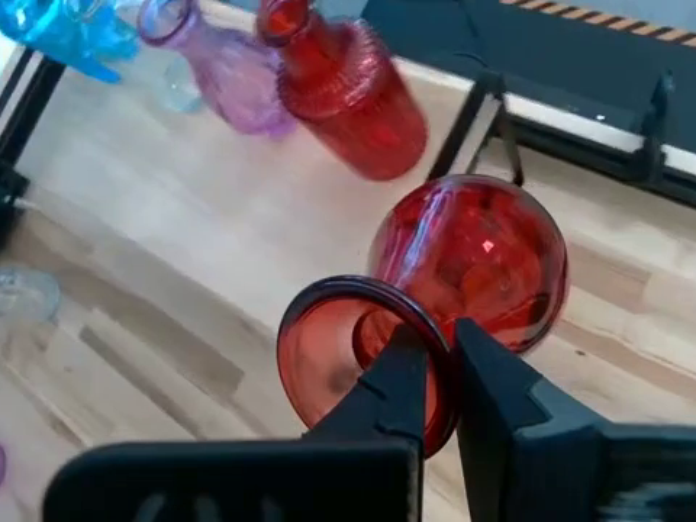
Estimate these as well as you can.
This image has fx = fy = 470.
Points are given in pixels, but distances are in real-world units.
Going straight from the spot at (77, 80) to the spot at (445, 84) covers 14.0 inches.
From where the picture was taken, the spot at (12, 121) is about 28.0 inches away.
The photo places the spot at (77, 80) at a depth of 18.0 inches.
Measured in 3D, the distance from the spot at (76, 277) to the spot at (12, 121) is 10.8 inches.
